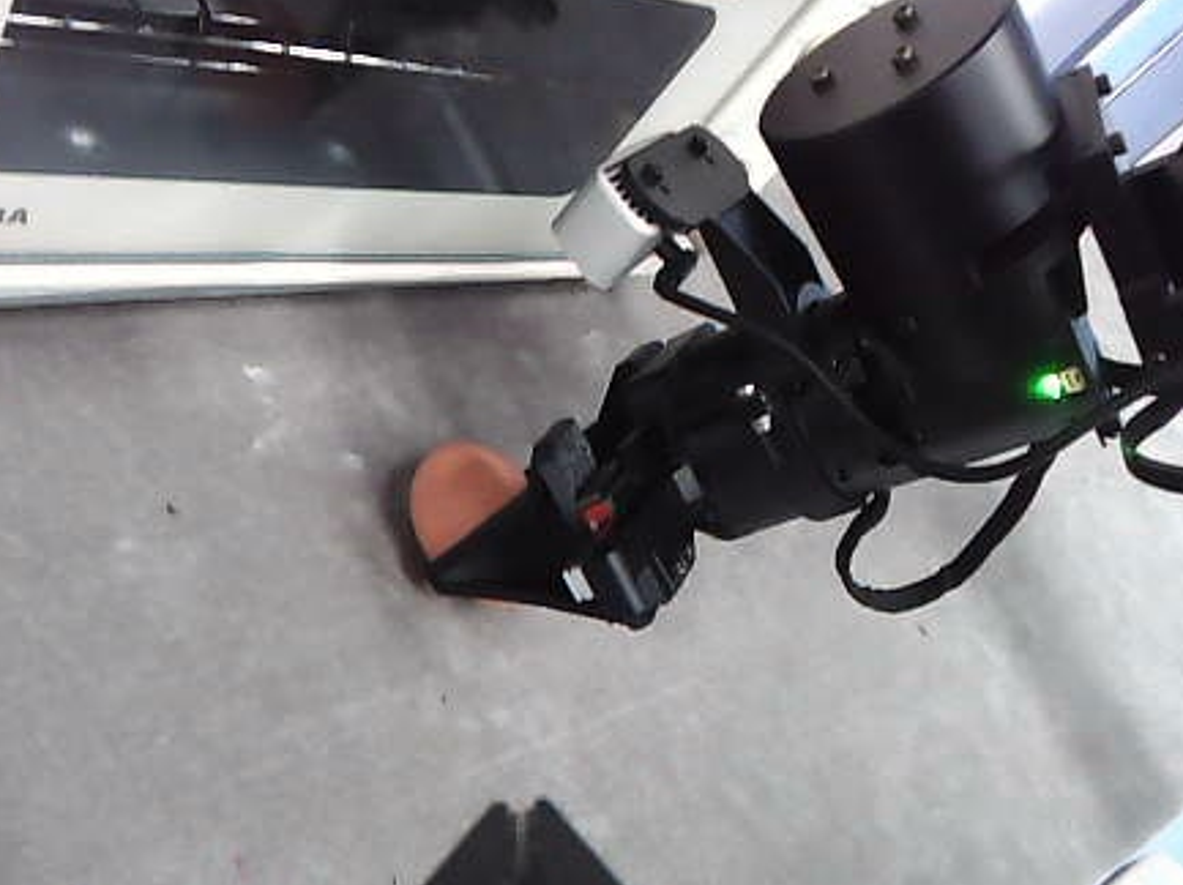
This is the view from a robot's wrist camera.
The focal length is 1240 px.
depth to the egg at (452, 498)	40.7 centimeters
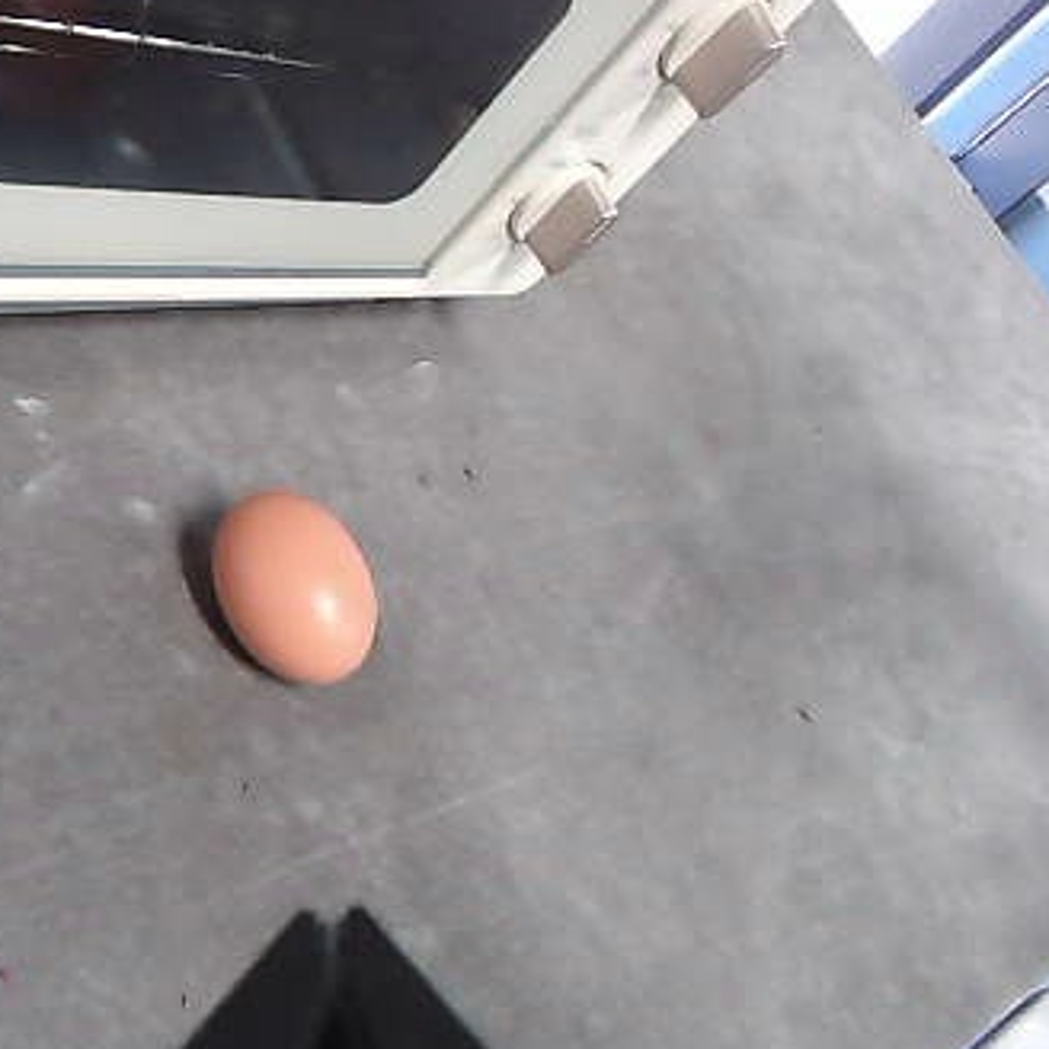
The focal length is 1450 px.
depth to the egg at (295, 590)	40.4 centimeters
